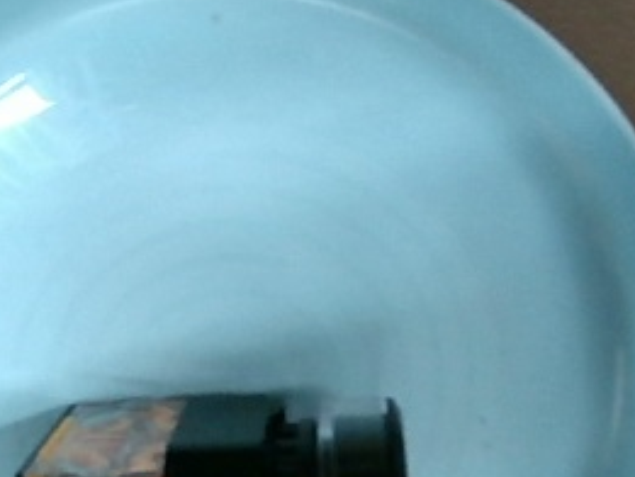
**Question:** distance camera the light blue plate at 205,88
I need it in millimetres.
**Answer:** approx. 177 millimeters

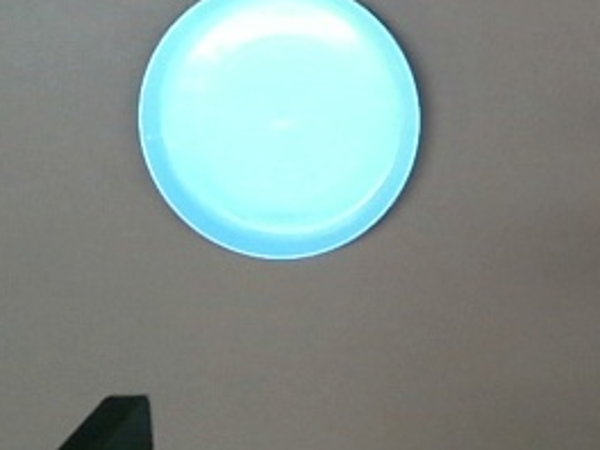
**Question:** distance camera the blue plate at 280,121
I need it in millimetres.
**Answer:** approx. 602 millimeters

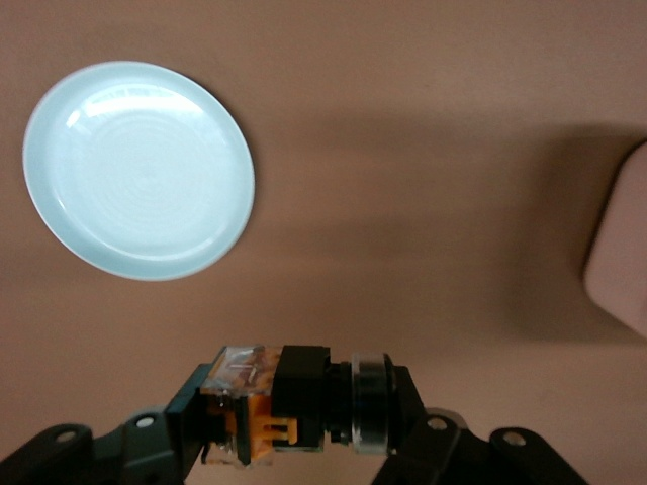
**Question:** distance camera the blue plate at 139,169
I need it in millimetres.
**Answer:** approx. 343 millimeters

